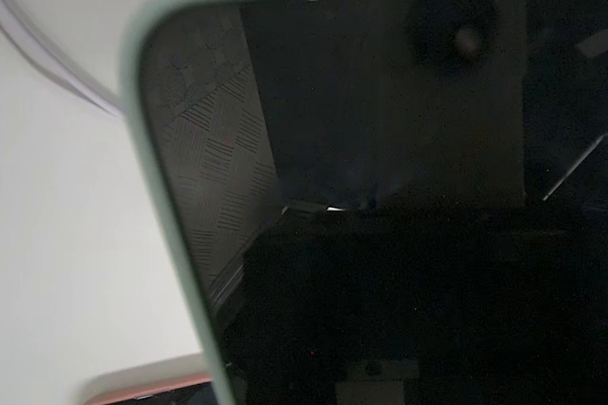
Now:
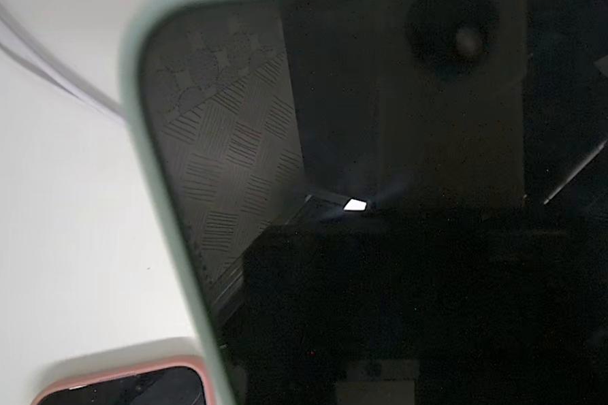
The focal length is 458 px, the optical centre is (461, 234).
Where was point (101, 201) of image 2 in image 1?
[133, 215]
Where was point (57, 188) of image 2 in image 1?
[90, 203]
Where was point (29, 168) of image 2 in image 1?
[63, 185]
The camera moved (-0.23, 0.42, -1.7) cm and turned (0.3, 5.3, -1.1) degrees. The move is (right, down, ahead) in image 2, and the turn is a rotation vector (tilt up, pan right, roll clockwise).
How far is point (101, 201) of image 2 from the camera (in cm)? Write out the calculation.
Match in image 1: (133, 215)
Lens distortion: small
With the camera's turn undone = (133, 215) rotated by (-0.3, -5.3, 1.1) degrees = (65, 209)
Parallax in x = 65 - 101 = -36 px
Pixels from centre = 65 - 461 = -396 px
Depth = (focal length × move right - pixels from centre × move ahead) / parallax = (458 × (-0.23) - (-396) × (-1.7)) / (-36) = (-105.34 - 673.2) / (-36) = -778.54 / (-36) = 21.6 cm
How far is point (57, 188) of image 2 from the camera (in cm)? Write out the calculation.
Match in image 1: (90, 203)
Lens distortion: small
With the camera's turn undone = (90, 203) rotated by (-0.3, -5.3, 1.1) degrees = (15, 195)
Parallax in x = 15 - 57 = -42 px
Pixels from centre = 15 - 461 = -446 px
Depth = (focal length × move right - pixels from centre × move ahead) / parallax = (458 × (-0.23) - (-446) × (-1.7)) / (-42) = (-105.34 - 758.2) / (-42) = -863.54 / (-42) = 20.6 cm
